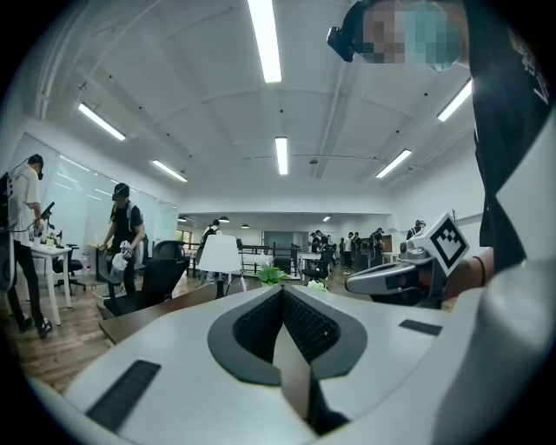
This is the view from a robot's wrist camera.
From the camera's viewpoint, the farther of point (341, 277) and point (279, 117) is point (341, 277).
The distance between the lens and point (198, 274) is 11.0 ft.
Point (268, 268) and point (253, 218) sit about 15.4 ft from each other.
